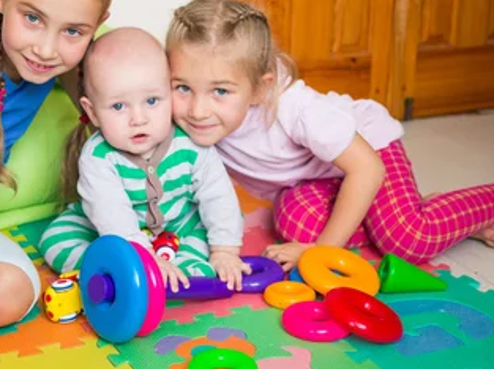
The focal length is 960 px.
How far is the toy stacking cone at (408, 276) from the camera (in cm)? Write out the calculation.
Endpoints: (379, 282), (445, 282)
Real size: about 11.8 cm
Size in the image = 445 - 379 = 66 px
Depth = focal length * real size / size in the image = 960 * 11.8 / 66 = 171.6 cm
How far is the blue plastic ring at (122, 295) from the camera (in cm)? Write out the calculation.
Endpoints: (118, 236), (118, 343)
Real size: about 17.0 cm
Size in the image = 343 - 236 = 107 px
Depth = focal length * real size / size in the image = 960 * 17.0 / 107 = 152.5 cm
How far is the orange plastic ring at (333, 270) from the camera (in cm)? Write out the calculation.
Endpoints: (298, 270), (376, 270)
Real size: about 13.9 cm
Size in the image = 376 - 298 = 78 px
Depth = focal length * real size / size in the image = 960 * 13.9 / 78 = 171.1 cm
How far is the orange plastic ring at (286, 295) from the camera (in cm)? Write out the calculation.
Endpoints: (264, 301), (309, 286)
Real size: about 8.3 cm
Size in the image = sqrt((309 - 264)^2 + (301 - 286)^2) = 47 px
Depth = focal length * real size / size in the image = 960 * 8.3 / 47 = 169.5 cm
